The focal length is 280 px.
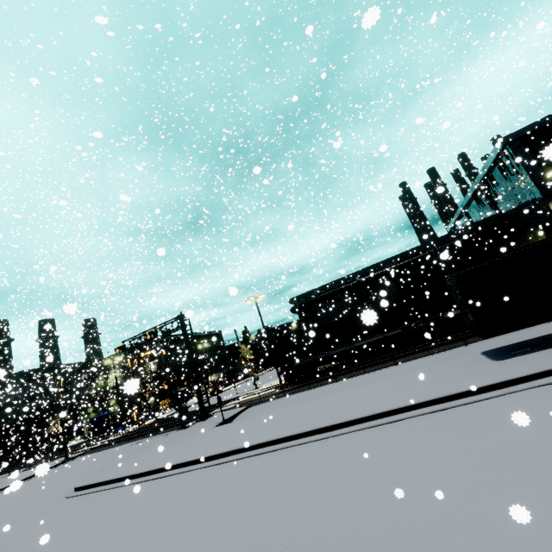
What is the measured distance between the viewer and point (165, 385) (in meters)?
22.2

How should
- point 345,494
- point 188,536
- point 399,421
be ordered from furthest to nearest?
point 399,421, point 188,536, point 345,494

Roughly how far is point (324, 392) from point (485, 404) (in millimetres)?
10463

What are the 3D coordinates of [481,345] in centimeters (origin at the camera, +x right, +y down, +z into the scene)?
(1177, 397, 1579)

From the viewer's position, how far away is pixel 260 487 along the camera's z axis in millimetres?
7496

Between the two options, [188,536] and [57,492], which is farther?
[57,492]

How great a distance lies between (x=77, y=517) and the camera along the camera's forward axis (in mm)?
10148

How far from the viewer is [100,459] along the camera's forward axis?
2205cm

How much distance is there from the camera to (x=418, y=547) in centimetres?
394

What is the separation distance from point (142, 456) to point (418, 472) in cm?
1592

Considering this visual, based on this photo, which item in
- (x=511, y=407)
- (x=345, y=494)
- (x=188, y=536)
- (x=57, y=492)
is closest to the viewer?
(x=345, y=494)

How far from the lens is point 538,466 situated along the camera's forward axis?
4.72m

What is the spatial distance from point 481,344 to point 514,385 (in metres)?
8.95

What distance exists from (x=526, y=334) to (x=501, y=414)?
1124 cm

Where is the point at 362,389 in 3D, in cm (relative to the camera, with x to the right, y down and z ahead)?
(431, 563, 1371)

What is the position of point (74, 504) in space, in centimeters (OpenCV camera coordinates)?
(-868, 987, 1190)

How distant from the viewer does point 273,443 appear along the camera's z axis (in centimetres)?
1041

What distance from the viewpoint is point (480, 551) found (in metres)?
3.55

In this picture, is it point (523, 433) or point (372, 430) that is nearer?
point (523, 433)

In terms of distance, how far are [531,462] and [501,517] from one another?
1.58m

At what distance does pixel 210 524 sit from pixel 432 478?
16.6 feet

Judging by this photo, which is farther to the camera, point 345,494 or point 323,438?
point 323,438

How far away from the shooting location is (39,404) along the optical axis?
5075 centimetres
